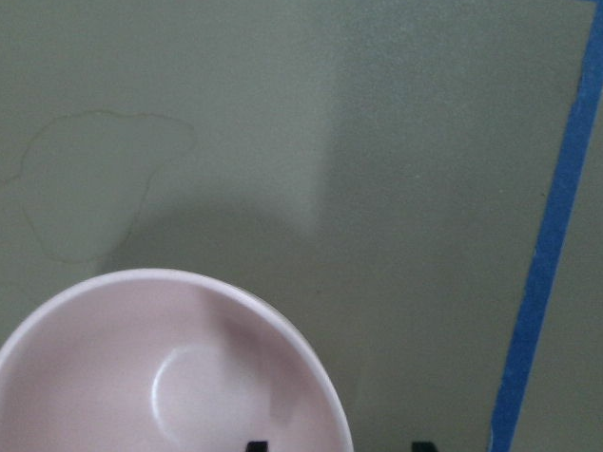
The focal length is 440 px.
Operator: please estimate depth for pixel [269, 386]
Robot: Estimated at 0.184 meters.
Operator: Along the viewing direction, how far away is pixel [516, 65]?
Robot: Depth: 0.183 meters.
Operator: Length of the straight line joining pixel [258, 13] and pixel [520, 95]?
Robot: They're about 0.118 meters apart.
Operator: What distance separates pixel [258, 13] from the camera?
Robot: I'd say 0.194 meters.
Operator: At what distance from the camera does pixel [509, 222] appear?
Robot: Depth: 0.183 meters.
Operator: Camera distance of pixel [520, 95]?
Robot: Approximately 0.183 meters.
